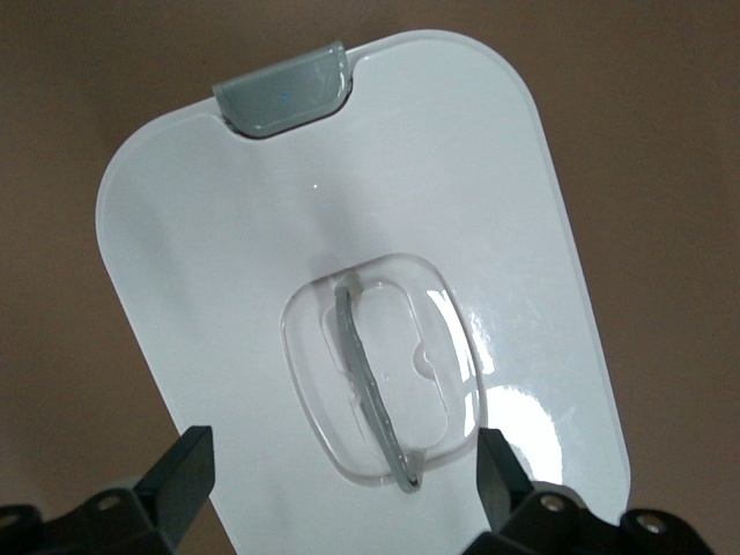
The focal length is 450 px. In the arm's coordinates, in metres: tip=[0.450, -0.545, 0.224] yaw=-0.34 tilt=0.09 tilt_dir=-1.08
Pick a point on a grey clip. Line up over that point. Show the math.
Grey clip: at (291, 93)
Where the gripper would land: (344, 374)
Offset right in the picture ≈ -0.020 m
Offset up in the picture ≈ 0.143 m
Picture right, in the arm's axes = (cos(yaw), sin(yaw)) = (cos(-0.34), sin(-0.34)) = (0.943, -0.333)
Picture up, in the arm's axes = (-sin(yaw), cos(yaw)) = (0.333, 0.943)
Move = offset right × picture right + offset up × picture up = -0.020 × (0.943, -0.333) + 0.143 × (0.333, 0.943) = (0.029, 0.142) m
Goal = tip + move = (0.450, -0.545) + (0.029, 0.142) = (0.479, -0.403) m
Distance to move = √(0.029² + 0.142²) = 0.145 m
Lined up before the move (within 0.02 m)? 0.145 ≥ 0.02, so no
